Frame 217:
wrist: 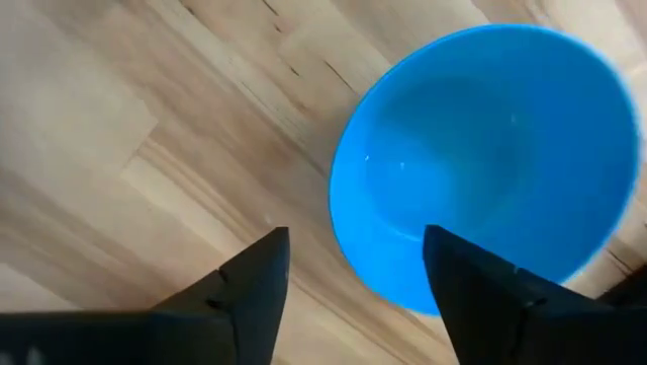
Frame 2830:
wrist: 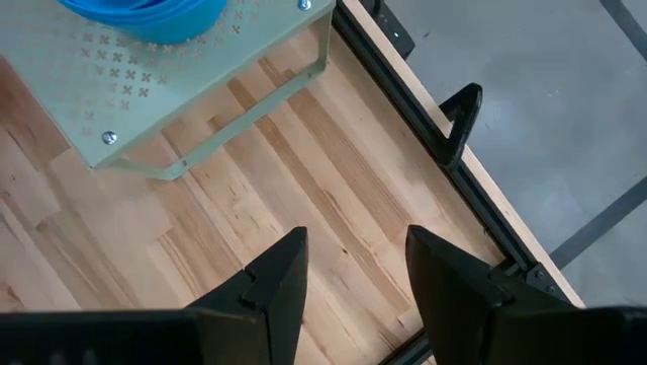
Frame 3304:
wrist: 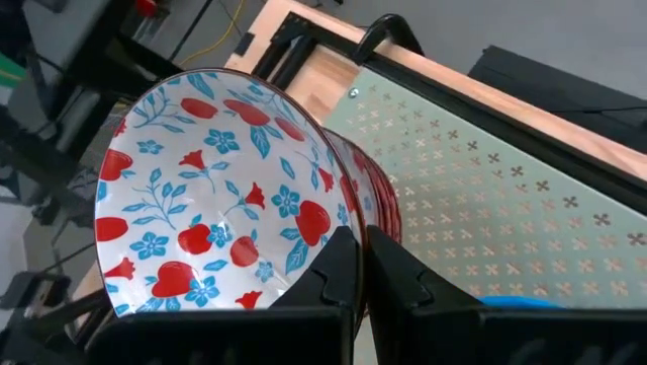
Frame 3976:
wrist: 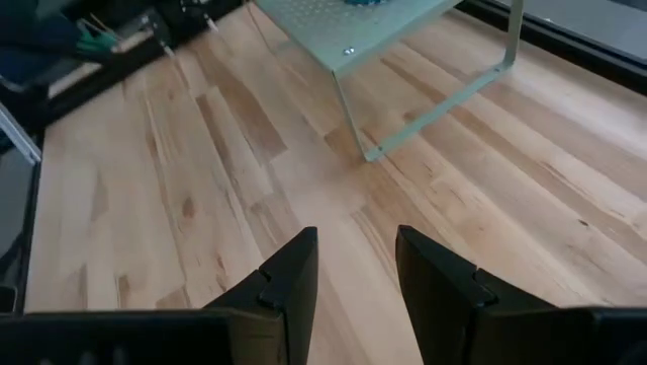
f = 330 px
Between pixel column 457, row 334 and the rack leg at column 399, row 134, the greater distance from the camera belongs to the rack leg at column 399, row 134.
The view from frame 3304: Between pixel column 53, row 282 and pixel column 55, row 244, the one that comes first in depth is pixel column 53, row 282.
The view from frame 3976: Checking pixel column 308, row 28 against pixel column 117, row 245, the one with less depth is pixel column 308, row 28.
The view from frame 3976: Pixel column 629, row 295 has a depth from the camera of 10 inches.
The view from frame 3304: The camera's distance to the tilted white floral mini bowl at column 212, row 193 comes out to 6 inches.
